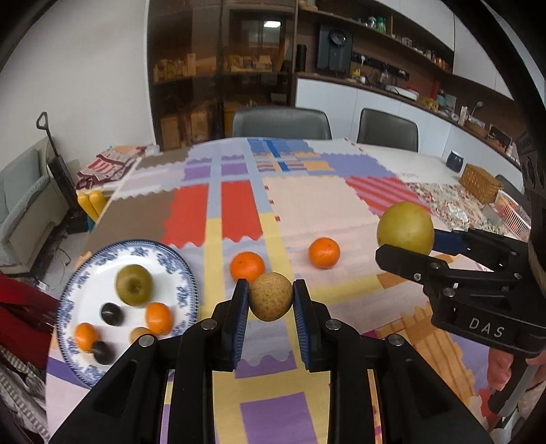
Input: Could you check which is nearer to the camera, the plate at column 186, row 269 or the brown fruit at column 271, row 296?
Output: the brown fruit
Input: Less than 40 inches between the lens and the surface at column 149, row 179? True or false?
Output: true
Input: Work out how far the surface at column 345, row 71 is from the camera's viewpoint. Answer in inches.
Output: ~45.5 inches
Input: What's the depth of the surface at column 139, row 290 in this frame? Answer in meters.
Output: ~0.189 meters
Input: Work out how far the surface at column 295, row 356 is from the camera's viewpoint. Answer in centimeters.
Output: ~18.3 centimeters
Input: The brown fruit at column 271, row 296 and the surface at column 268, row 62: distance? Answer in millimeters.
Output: ~1375 millimeters
